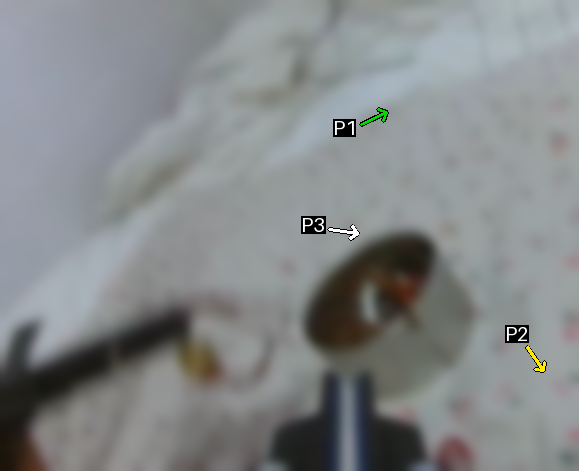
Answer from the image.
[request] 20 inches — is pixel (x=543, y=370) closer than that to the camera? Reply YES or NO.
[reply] YES
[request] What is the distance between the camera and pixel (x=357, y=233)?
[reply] 15.8 inches
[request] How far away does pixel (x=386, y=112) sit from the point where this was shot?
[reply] 21.1 inches
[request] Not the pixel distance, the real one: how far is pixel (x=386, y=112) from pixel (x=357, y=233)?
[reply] 8.3 inches
